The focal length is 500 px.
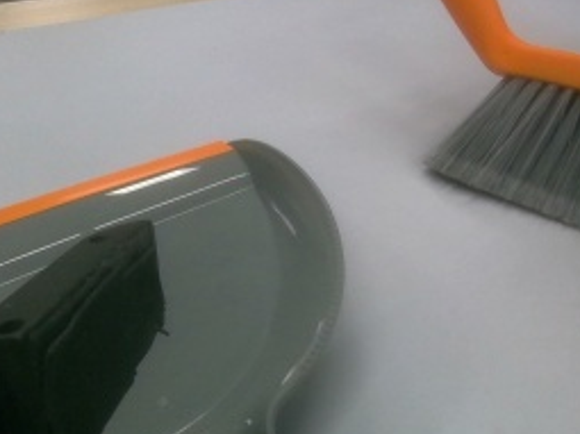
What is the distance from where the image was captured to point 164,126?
0.903 feet

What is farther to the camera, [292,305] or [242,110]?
[242,110]

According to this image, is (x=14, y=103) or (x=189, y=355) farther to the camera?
(x=14, y=103)

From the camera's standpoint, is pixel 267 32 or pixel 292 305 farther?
pixel 267 32

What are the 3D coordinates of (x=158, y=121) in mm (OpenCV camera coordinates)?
(-72, -53, 277)

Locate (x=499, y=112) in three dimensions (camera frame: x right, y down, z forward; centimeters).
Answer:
(10.7, -5.4, 24.4)

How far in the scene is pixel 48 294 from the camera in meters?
0.070

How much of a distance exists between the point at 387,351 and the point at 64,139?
19.2cm

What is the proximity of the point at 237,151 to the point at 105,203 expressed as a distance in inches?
2.60

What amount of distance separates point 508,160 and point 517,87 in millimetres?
37

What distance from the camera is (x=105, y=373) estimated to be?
7.7 cm

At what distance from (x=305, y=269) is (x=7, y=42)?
26.4 cm

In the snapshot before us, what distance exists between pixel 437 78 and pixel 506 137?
0.111 metres

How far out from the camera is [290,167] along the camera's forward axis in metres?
0.219

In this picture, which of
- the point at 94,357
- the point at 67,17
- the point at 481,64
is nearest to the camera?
the point at 94,357

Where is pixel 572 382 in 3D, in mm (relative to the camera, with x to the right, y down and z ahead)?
(105, 62, 176)

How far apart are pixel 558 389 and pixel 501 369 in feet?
0.069

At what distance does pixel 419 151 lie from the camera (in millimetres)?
274

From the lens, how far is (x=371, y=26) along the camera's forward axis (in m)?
0.394

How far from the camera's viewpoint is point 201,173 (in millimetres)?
240

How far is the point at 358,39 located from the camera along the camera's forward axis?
0.374 meters

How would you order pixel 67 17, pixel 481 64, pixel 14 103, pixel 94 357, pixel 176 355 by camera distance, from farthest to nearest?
pixel 67 17
pixel 481 64
pixel 14 103
pixel 176 355
pixel 94 357

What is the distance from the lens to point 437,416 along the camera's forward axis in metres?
0.165
